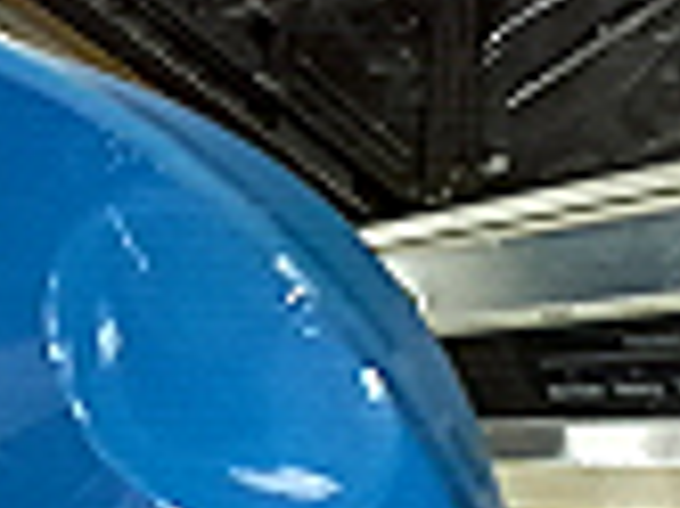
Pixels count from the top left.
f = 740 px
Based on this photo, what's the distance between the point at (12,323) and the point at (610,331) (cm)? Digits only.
20.8
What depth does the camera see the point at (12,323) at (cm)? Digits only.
19.3
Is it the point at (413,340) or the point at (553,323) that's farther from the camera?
point at (553,323)
